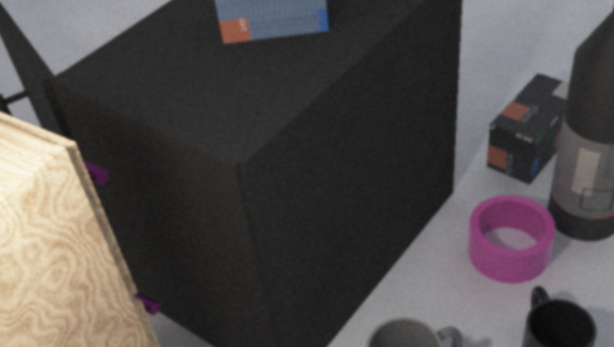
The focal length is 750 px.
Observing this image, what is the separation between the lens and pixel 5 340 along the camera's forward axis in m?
0.41

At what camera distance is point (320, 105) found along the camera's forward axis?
62.3 cm

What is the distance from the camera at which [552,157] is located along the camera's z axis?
996 millimetres

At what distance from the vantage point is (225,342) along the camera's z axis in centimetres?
80.5

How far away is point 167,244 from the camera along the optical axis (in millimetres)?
736

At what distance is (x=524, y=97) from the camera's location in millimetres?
974

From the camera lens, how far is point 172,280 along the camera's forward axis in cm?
78.9

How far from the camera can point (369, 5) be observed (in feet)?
2.32
